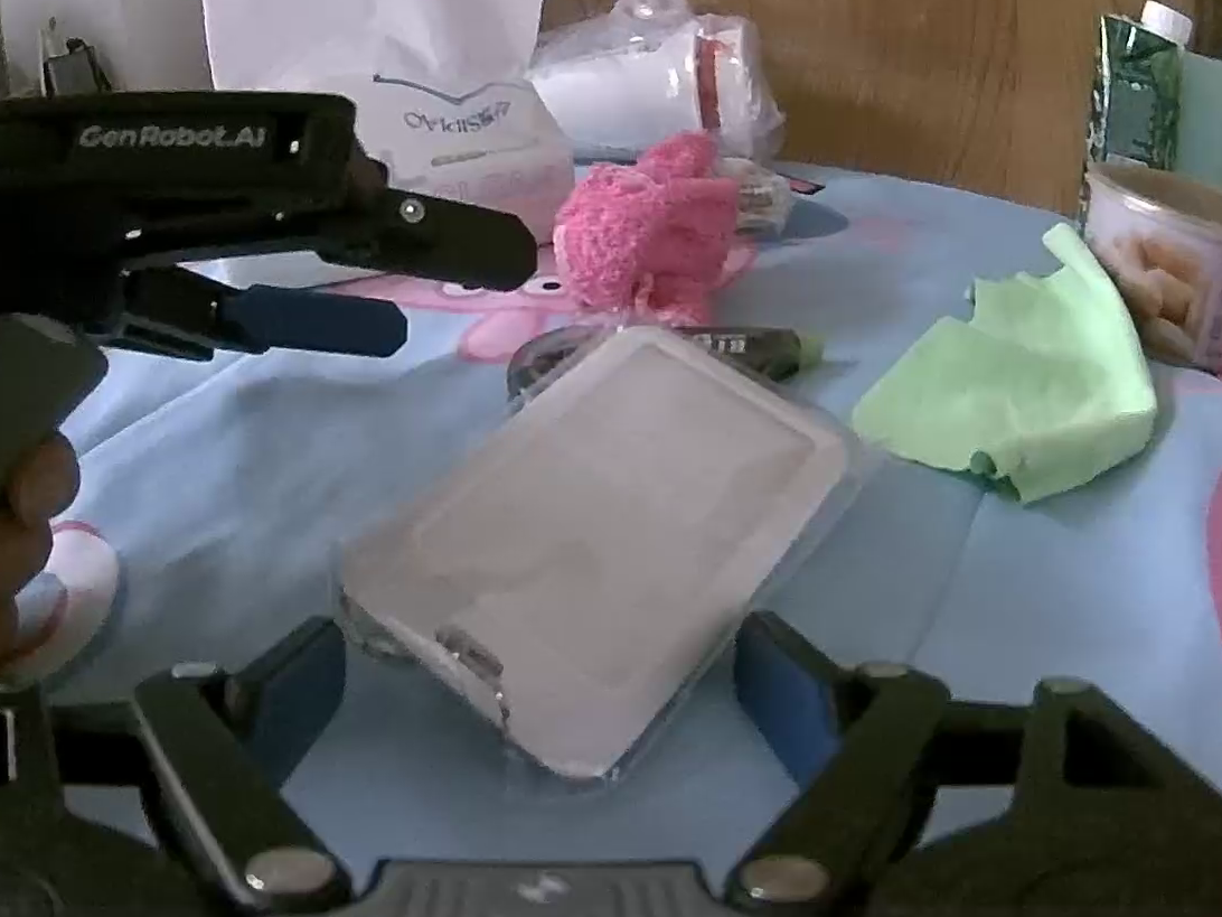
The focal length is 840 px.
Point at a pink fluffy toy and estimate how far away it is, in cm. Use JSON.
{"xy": [654, 236], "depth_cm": 25.7}
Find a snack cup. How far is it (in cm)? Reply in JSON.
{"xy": [1174, 253], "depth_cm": 21.9}
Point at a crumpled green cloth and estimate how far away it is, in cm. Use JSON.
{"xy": [1028, 387], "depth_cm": 21.1}
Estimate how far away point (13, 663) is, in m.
0.172
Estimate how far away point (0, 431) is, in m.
0.157
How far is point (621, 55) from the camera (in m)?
0.443
